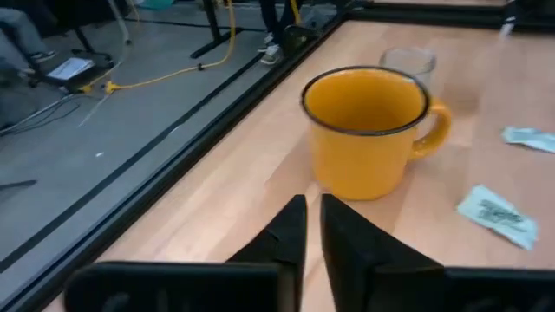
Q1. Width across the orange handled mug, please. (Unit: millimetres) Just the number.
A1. 135

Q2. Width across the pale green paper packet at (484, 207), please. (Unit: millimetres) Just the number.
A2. 29

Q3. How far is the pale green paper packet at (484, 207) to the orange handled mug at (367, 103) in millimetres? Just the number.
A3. 146

